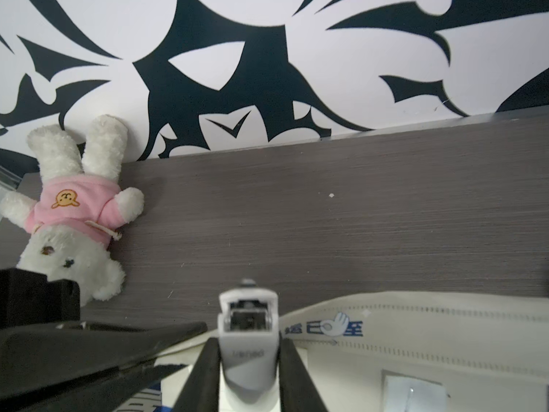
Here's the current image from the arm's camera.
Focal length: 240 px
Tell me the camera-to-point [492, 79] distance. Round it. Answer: 38cm
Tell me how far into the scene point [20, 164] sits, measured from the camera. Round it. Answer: 53cm
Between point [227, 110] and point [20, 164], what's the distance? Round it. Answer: 54cm
